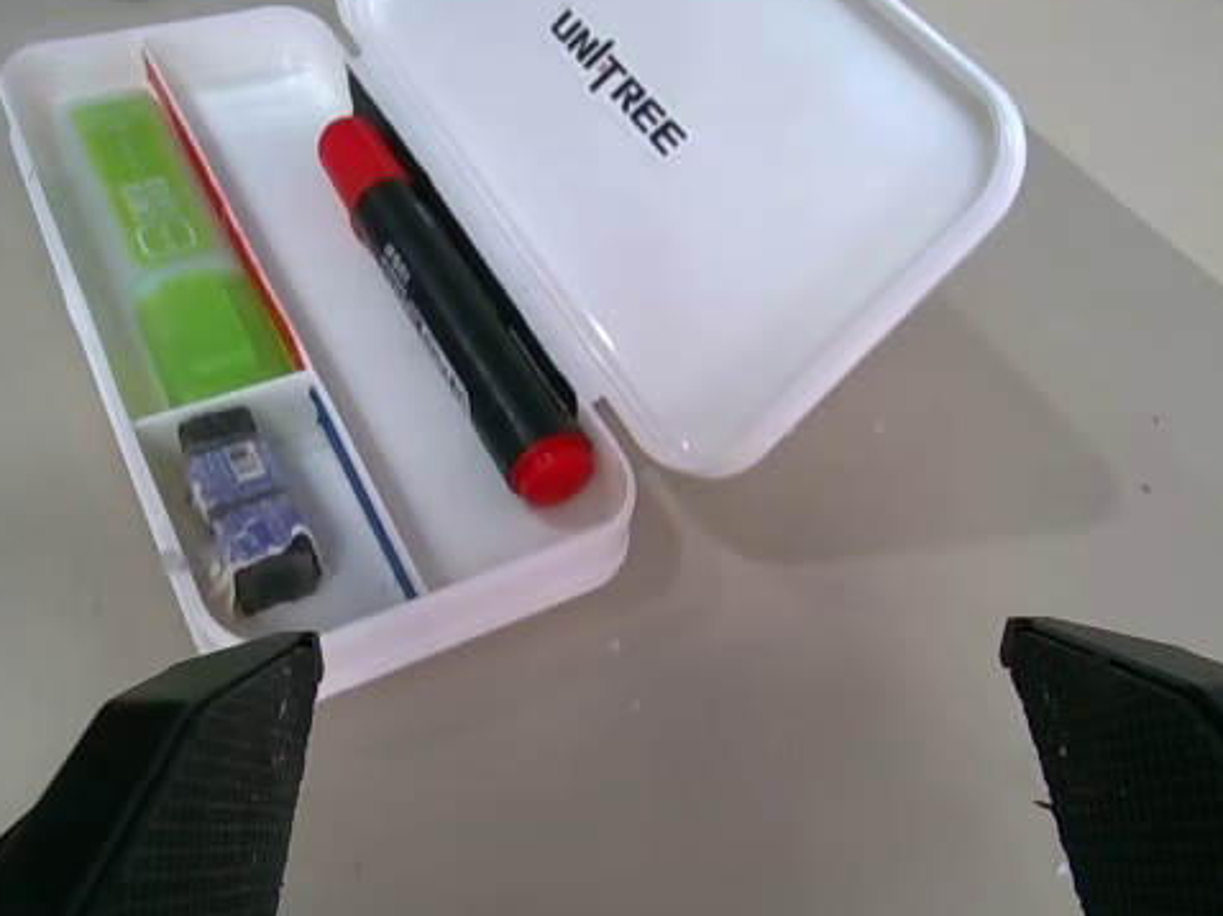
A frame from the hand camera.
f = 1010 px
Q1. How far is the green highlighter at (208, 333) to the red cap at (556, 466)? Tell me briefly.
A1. Roughly 8.0 cm in a straight line.

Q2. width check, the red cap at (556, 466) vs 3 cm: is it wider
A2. No.

